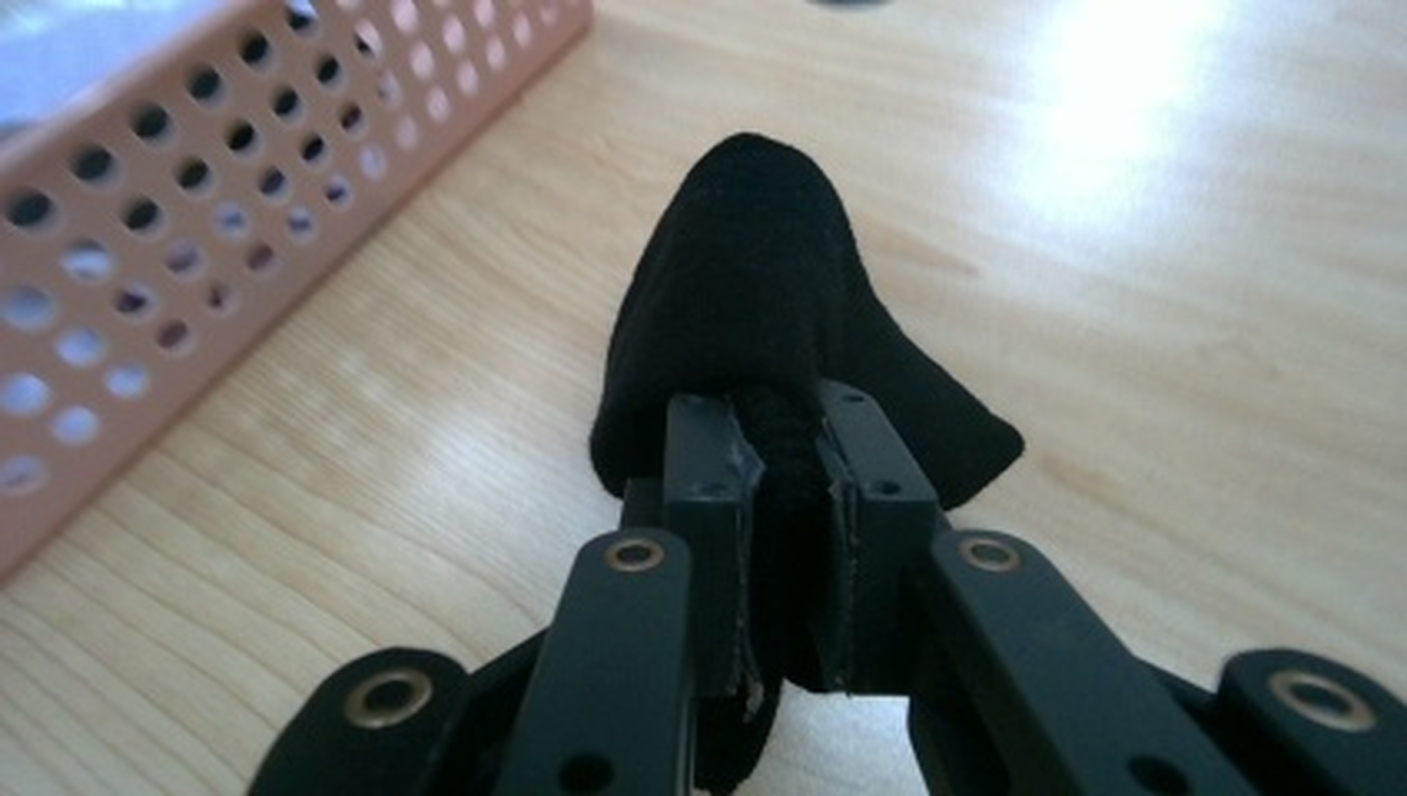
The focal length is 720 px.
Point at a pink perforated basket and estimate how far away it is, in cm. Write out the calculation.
Pixel: (204, 187)
Opposite edges: (104, 86), (300, 294)
Apparent span = √((300 − 104)² + (294 − 86)²) = 286 px
Physical span ≈ 7.5 cm
Depth = focal length × physical span / apparent span = 720 × 7.5 / 286 = 18.9 cm
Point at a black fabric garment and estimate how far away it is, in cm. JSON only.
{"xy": [754, 320], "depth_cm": 10.5}
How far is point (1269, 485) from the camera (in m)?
0.183
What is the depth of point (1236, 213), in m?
0.229
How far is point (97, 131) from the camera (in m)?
0.149
